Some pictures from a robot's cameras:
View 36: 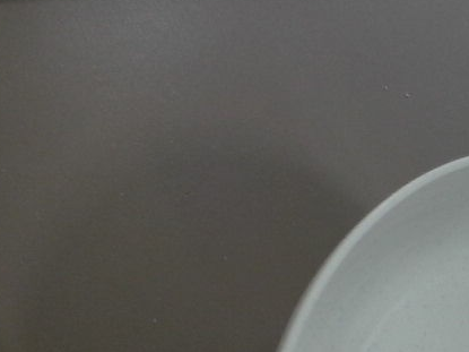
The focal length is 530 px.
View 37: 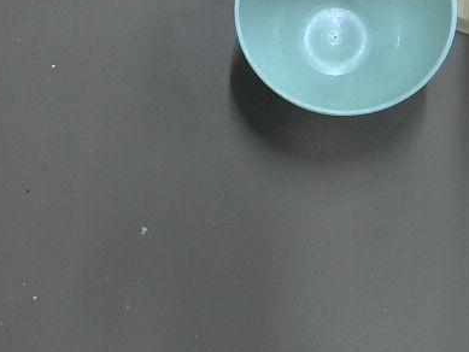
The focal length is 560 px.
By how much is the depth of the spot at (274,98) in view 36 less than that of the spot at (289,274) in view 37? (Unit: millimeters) 97 mm
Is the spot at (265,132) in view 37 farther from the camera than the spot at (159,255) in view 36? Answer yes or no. yes
